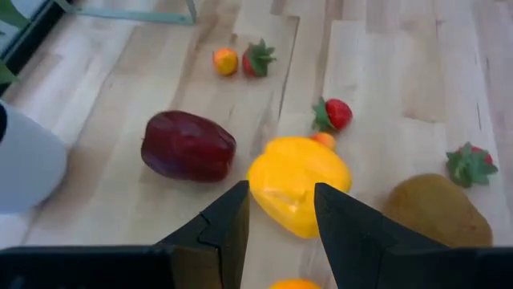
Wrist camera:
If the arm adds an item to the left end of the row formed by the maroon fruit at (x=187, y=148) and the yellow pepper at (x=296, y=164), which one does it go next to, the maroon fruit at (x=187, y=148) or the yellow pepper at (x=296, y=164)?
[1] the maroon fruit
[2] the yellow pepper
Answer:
1
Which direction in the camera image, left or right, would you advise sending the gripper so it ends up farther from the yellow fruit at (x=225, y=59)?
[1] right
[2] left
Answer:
1
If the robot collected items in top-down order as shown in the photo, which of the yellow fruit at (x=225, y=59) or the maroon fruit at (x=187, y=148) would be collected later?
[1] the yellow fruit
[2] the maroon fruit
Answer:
2
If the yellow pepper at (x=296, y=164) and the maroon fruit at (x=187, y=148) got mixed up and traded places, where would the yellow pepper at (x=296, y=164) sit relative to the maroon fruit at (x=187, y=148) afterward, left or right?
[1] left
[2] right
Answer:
1
